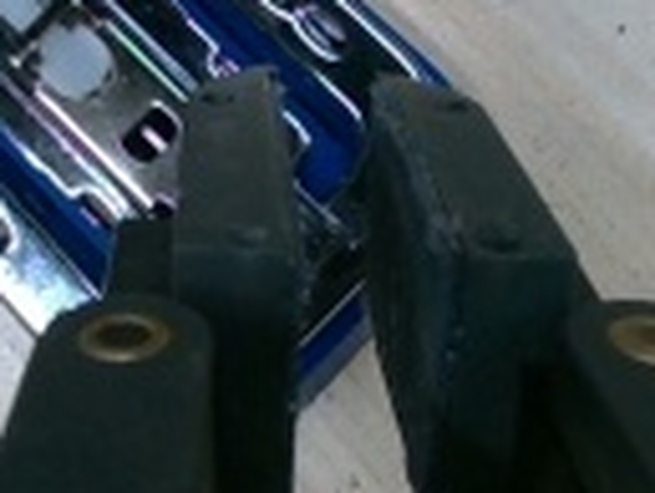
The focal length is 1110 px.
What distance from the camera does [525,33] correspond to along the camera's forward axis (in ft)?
0.45

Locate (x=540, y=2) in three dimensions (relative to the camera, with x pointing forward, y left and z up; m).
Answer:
(0.138, -0.026, 0.031)

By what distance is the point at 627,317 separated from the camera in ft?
0.23

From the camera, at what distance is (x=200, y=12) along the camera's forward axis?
0.13 metres

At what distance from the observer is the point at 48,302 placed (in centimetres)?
12.6

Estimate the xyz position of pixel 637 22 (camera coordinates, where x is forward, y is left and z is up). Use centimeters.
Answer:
(13.7, -3.8, 2.8)

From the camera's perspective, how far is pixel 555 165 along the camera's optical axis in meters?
0.14

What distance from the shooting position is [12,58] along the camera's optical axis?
132mm

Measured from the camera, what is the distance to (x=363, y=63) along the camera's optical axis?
12.4 cm

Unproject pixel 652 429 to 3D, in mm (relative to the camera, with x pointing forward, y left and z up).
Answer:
(60, -16, -9)

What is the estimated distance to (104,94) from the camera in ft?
0.41

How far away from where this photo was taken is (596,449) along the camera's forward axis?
0.06m
